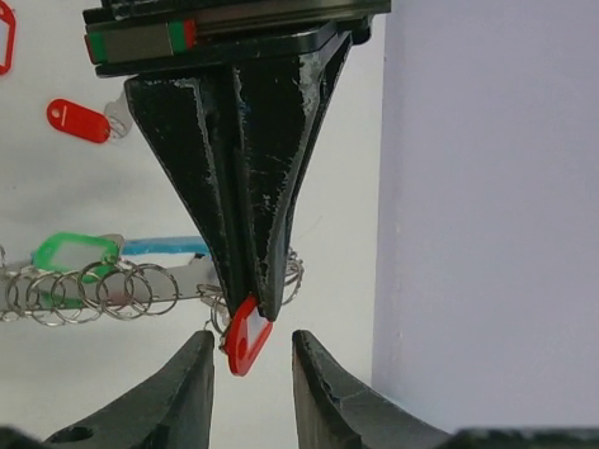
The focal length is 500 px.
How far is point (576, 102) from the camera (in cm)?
59.5
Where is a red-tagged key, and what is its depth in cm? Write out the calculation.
Pixel: (70, 117)
Edge pixels: (48, 109), (109, 133)
Size in the image = √((109 - 48)² + (133 - 109)²) = 66 px
Physical size ≈ 4.5 cm
Distance from the camera = focal length × physical size / size in the image = 500 × 4.5 / 66 = 34.1 cm
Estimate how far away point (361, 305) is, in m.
0.67
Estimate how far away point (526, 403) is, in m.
0.58
